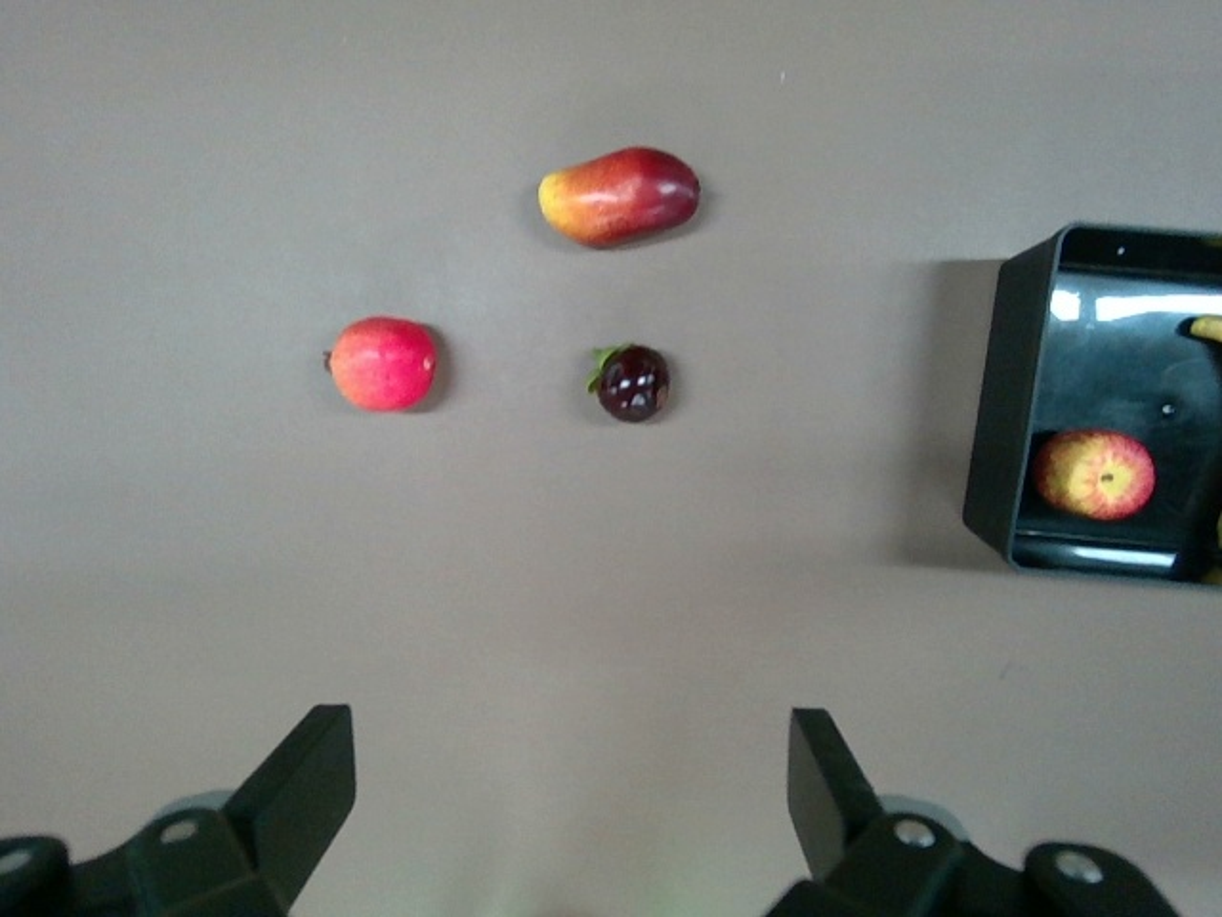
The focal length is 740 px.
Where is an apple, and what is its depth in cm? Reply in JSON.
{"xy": [1093, 472], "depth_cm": 54.2}
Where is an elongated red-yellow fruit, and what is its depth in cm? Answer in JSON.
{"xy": [634, 191], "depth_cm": 54.0}
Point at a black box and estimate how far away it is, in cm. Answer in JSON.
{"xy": [1093, 348], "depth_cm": 59.3}
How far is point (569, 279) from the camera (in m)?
0.61
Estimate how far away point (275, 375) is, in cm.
63.1
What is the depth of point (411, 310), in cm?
61.7
